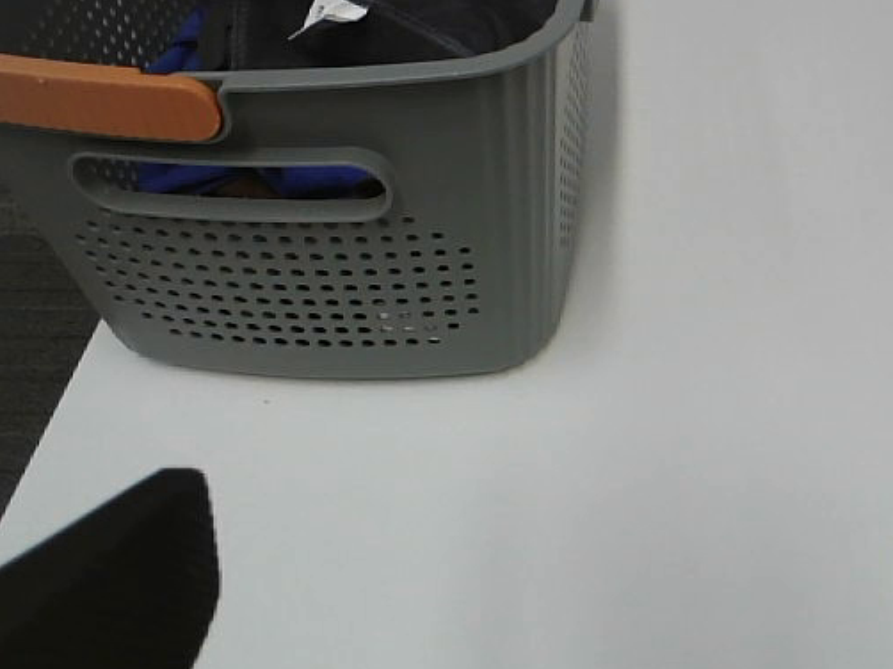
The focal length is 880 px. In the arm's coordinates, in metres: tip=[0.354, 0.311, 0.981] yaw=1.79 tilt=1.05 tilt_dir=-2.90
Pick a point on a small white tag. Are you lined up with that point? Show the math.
Small white tag: at (329, 9)
Where the gripper would land if it went straight down: below the picture
Offset right in the picture ≈ -0.117 m
Offset up in the picture ≈ 0.338 m
Picture right, in the arm's axes = (cos(yaw), sin(yaw)) = (cos(1.79), sin(1.79)) = (-0.217, 0.976)
Picture up, in the arm's axes = (-sin(yaw), cos(yaw)) = (-0.976, -0.217)
Move = offset right * picture right + offset up * picture up = -0.117 * (-0.217, 0.976) + 0.338 * (-0.976, -0.217) = (-0.304, -0.188) m
Goal = tip + move = (0.354, 0.311) + (-0.304, -0.188) = (0.050, 0.123) m
Length of the move = sqrt((-0.304)^2 + (-0.188)^2) = 0.357 m
Lined up (within 0.02 m)? 0.357 >= 0.02, so no
